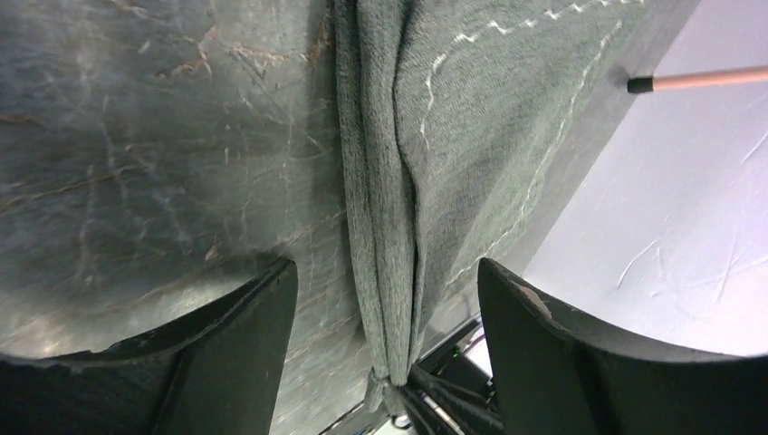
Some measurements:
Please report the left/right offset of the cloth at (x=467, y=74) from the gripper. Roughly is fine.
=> 34 mm to the right.
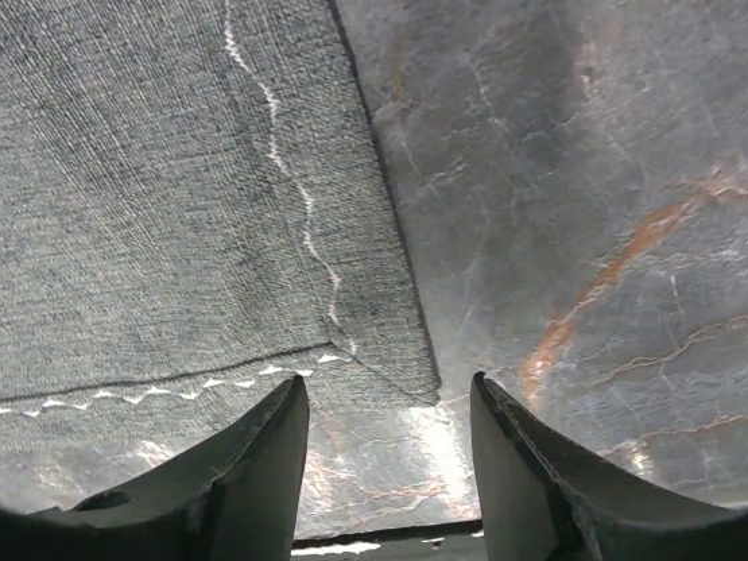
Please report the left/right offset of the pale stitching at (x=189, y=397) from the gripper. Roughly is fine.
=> 65 mm to the left.
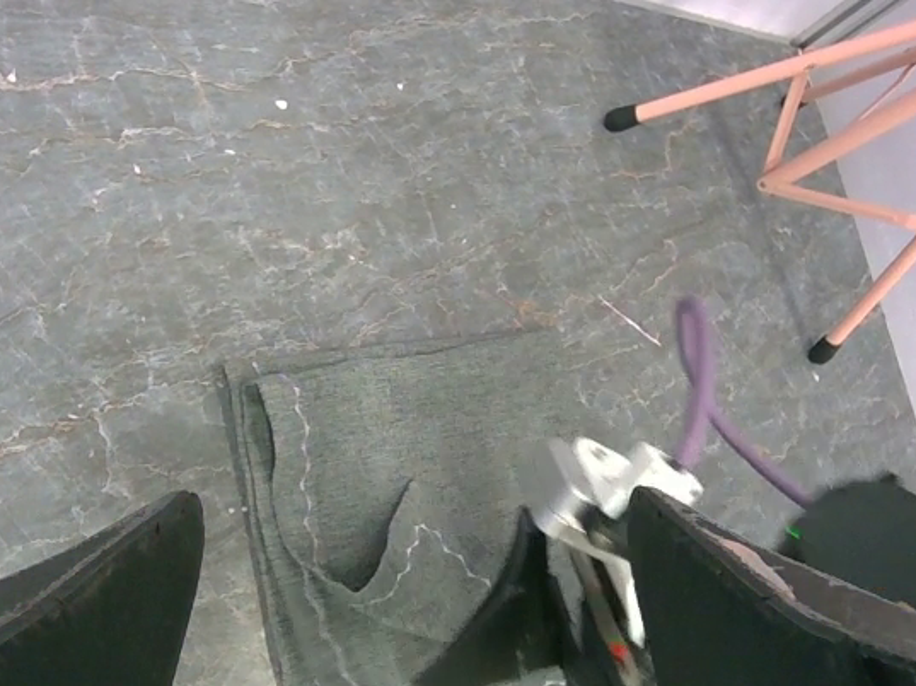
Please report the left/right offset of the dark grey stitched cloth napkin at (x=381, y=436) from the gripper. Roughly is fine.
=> 21 mm to the left.
